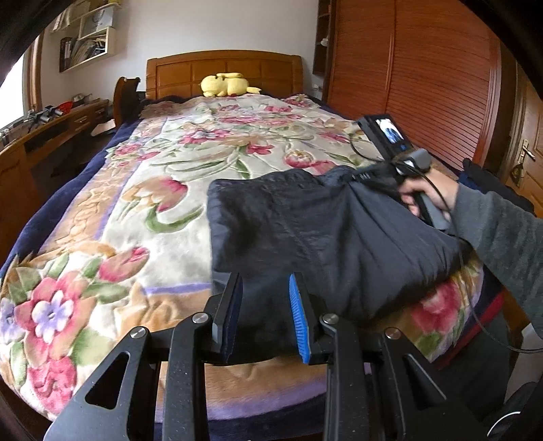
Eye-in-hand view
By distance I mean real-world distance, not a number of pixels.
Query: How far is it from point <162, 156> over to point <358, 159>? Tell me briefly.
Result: roughly 63.0 centimeters
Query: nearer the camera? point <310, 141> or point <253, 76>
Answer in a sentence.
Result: Point <310, 141> is the nearer one.
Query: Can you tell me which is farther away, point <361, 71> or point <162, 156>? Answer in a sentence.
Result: Point <361, 71>, it's more distant.
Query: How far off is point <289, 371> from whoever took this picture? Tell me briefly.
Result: Roughly 14.8 centimeters from the viewpoint.
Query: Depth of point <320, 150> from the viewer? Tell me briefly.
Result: Estimated at 65.2 centimeters.
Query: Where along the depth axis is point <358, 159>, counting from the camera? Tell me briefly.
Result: 62.1 centimeters, roughly.
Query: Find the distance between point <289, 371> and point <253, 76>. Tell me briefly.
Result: Straight line: 205.2 centimeters.
